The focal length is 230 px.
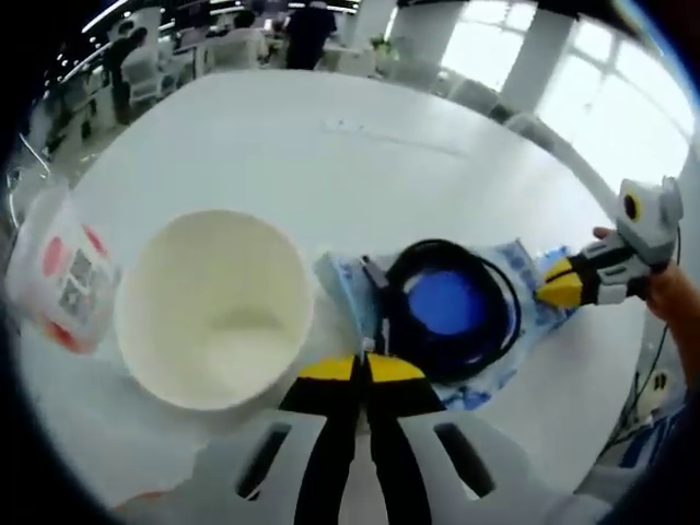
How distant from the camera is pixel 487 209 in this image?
0.28m

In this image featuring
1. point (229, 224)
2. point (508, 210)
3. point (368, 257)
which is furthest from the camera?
point (508, 210)

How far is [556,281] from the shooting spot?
6.16 inches

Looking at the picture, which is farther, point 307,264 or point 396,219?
point 396,219

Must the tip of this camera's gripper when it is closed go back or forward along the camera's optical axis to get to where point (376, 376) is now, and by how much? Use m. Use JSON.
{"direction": "back", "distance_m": 0.039}

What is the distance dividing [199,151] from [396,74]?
7.623 feet

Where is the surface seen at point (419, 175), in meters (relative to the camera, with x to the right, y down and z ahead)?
(0.078, -0.106, 0.281)

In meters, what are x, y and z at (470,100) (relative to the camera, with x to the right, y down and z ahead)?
(1.167, -1.642, 1.810)

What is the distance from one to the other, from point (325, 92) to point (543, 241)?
0.55m

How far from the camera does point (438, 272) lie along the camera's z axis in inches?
6.46

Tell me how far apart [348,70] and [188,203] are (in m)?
2.85

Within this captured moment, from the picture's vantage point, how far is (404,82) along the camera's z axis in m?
1.80

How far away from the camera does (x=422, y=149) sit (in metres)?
0.34

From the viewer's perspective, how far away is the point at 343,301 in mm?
143

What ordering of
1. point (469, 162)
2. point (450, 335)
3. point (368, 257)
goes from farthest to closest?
point (469, 162)
point (368, 257)
point (450, 335)

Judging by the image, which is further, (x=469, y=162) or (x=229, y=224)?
(x=469, y=162)

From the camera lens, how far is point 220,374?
9.4 centimetres

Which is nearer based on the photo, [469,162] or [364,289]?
[364,289]

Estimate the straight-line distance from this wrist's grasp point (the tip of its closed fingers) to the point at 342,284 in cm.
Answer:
3.8

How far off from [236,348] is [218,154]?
0.23 meters

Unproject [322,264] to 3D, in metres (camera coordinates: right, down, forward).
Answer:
(-0.027, 0.005, 0.164)

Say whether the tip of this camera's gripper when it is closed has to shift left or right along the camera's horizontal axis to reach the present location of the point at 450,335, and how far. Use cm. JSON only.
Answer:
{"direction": "right", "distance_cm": 6.0}

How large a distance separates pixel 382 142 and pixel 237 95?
362 mm

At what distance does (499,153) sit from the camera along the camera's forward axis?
19.32 inches

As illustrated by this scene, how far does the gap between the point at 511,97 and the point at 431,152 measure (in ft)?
9.80

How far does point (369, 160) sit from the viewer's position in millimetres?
274

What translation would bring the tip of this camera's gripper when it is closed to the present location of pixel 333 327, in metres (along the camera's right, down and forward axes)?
(-0.014, -0.007, 0.013)
